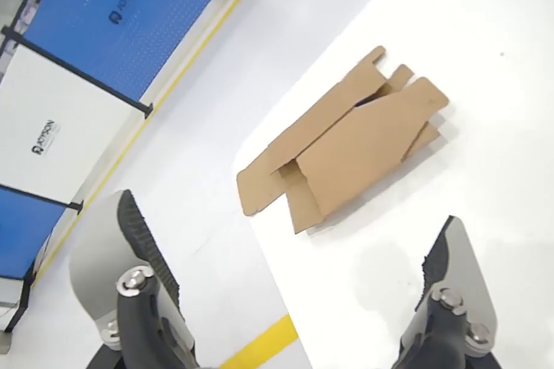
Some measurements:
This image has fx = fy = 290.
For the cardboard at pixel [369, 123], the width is 6.7 in.
